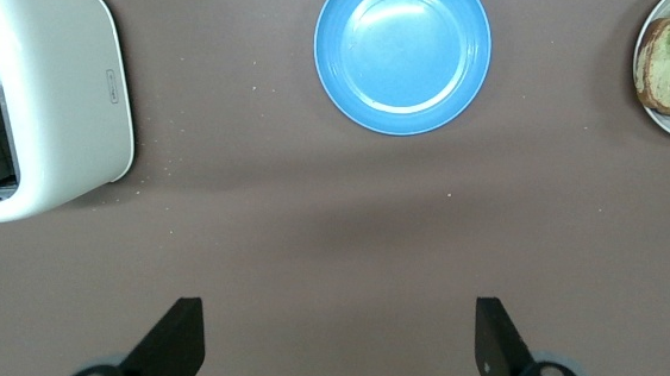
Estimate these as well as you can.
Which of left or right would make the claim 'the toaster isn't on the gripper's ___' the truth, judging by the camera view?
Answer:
right
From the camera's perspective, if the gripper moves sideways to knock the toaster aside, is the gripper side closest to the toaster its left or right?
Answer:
left
